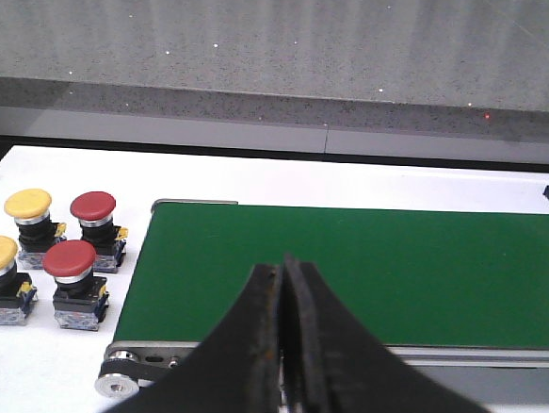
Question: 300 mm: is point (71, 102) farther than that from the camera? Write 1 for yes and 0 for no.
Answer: 1

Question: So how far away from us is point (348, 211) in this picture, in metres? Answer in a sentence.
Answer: The range from the camera to point (348, 211) is 0.436 m.

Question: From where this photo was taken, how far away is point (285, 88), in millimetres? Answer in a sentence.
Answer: From the lens, point (285, 88) is about 577 mm away.

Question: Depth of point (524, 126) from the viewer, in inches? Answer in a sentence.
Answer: Seen from the camera, point (524, 126) lies at a depth of 23.0 in.

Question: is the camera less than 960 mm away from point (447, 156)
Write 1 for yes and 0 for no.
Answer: 1

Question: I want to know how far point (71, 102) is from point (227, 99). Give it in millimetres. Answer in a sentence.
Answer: Going straight from point (71, 102) to point (227, 99) covers 197 mm.

